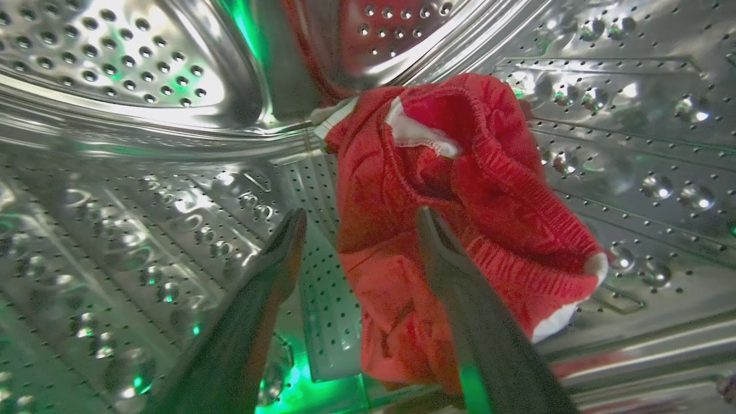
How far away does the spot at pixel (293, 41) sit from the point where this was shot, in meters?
0.25 meters
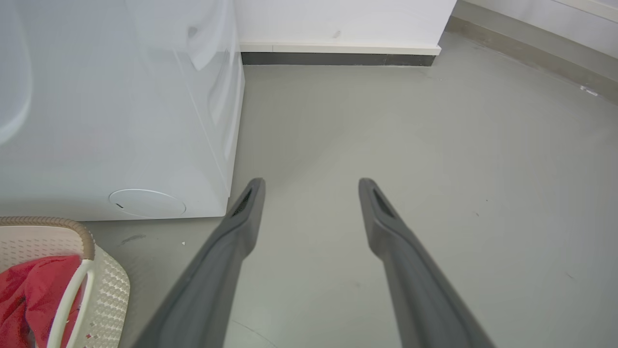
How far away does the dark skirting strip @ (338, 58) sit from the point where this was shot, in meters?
0.84 meters
